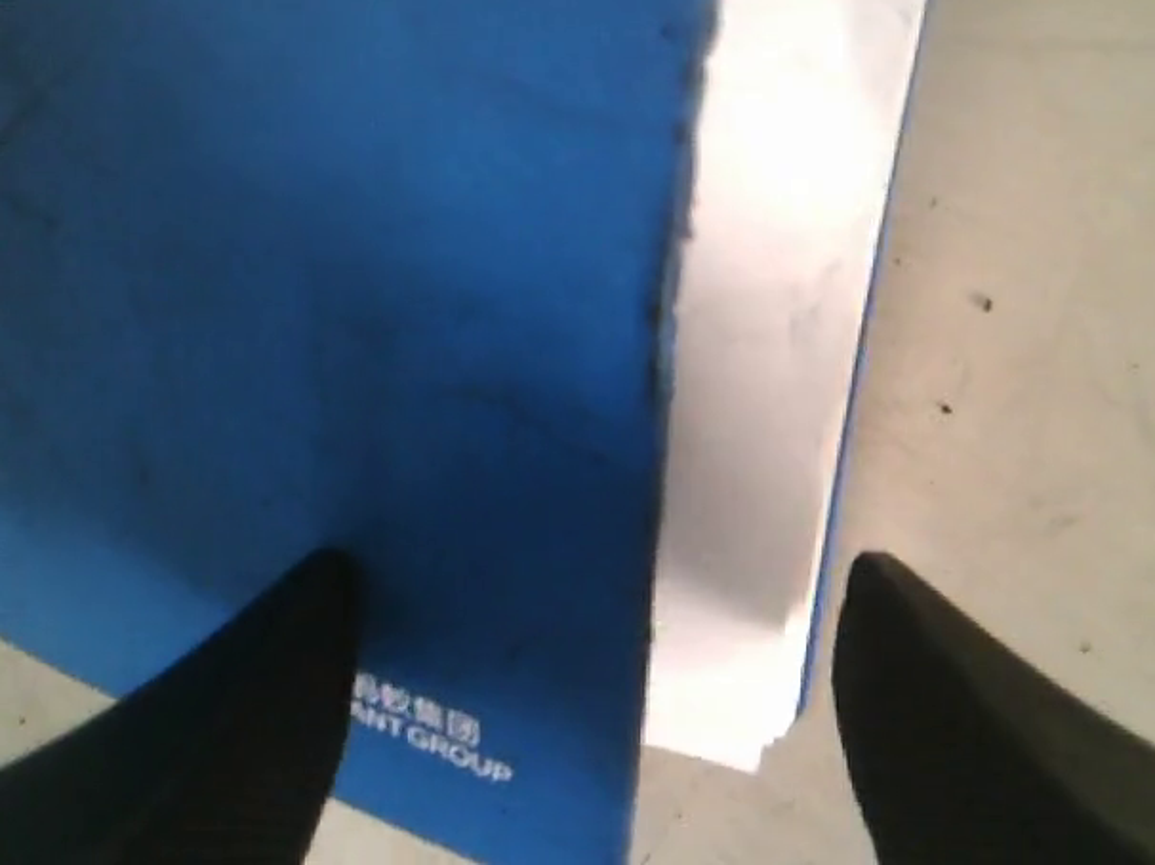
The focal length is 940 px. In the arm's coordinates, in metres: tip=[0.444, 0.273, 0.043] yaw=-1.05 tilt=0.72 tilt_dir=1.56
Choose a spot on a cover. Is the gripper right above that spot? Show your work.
Cover: pixel (345, 292)
Where the gripper would land: (602, 618)
Error right in the image ≈ -0.021 m
Error up in the image ≈ 0.041 m
Image right, in the arm's axes = (cos(yaw), sin(yaw)) = (cos(-1.05), sin(-1.05)) = (0.498, -0.867)
Image up, in the arm's axes = (-sin(yaw), cos(yaw)) = (0.867, 0.498)
Move = error right × image right + error up × image up = -0.021 × (0.498, -0.867) + 0.041 × (0.867, 0.498) = (0.025, 0.039) m
Target = tip + move = (0.444, 0.273) + (0.025, 0.039) = (0.469, 0.312) m
Distance to move = √(0.025² + 0.039²) = 0.046 m
Lined up (within 0.02 m)? 0.046 ≥ 0.02, so no
